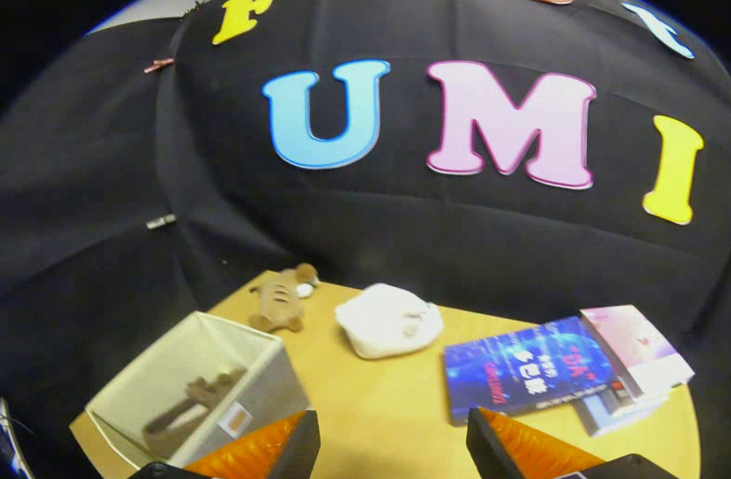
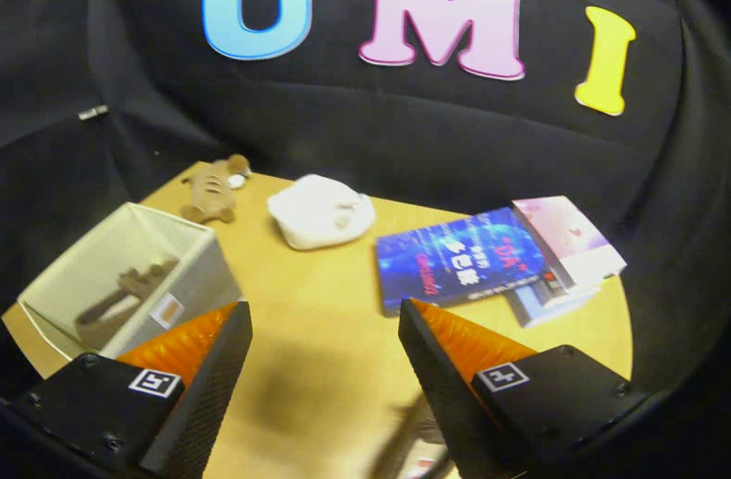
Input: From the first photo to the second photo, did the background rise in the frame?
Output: yes
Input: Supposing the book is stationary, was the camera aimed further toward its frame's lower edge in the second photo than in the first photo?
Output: yes
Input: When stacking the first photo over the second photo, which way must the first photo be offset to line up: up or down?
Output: up
